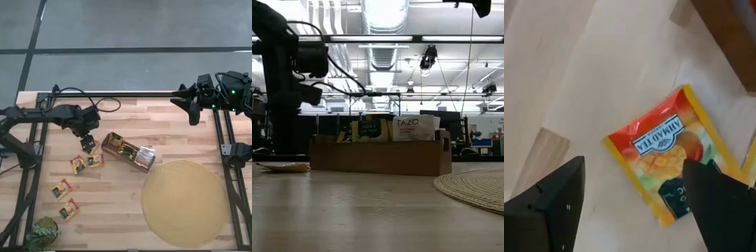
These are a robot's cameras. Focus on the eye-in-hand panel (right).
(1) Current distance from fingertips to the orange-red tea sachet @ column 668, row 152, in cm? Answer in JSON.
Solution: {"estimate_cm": 5}
